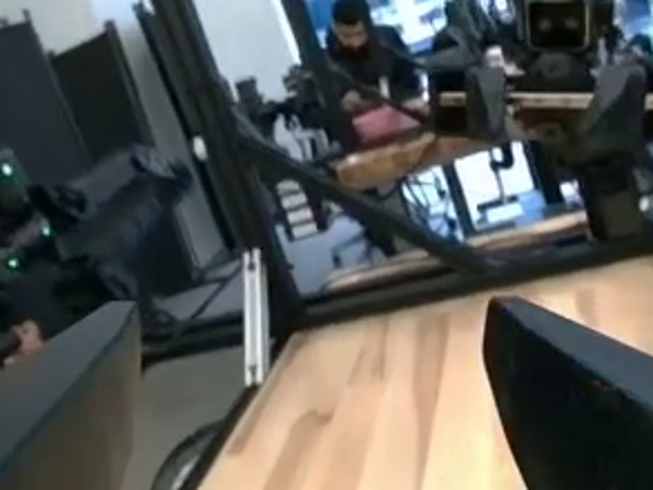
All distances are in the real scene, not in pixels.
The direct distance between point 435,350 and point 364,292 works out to 7.0 inches.
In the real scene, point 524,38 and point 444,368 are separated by 11.0 inches, point to point.
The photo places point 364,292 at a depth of 33.1 inches.
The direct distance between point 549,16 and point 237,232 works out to 16.0 inches.
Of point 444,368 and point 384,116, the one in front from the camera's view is point 444,368.
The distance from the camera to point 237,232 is 31.9 inches.
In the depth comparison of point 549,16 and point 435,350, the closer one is point 549,16.
